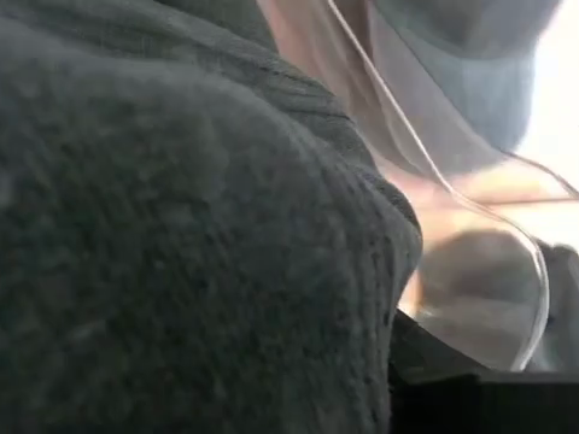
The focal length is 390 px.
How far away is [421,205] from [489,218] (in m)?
0.061

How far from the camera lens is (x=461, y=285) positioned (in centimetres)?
27.6

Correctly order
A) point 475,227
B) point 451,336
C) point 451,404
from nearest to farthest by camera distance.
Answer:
point 451,404 < point 451,336 < point 475,227

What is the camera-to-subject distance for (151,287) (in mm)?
48

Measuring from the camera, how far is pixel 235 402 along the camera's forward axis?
35 mm

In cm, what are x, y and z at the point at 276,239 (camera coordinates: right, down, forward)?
(-0.2, 0.3, 5.7)

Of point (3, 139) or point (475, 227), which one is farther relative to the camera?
point (475, 227)

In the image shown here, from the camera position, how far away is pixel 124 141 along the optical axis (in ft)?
0.173

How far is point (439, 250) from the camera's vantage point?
292 millimetres

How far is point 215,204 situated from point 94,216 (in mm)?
15

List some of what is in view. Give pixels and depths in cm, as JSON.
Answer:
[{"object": "hat", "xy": [132, 229], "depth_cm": 4.9}]

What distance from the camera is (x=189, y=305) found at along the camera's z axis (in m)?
0.049

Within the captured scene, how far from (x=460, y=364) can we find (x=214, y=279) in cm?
4.0

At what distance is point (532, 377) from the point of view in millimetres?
35

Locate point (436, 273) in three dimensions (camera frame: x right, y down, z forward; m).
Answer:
(0.107, 0.041, 0.283)

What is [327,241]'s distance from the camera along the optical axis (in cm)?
6.2

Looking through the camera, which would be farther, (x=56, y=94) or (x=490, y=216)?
(x=490, y=216)
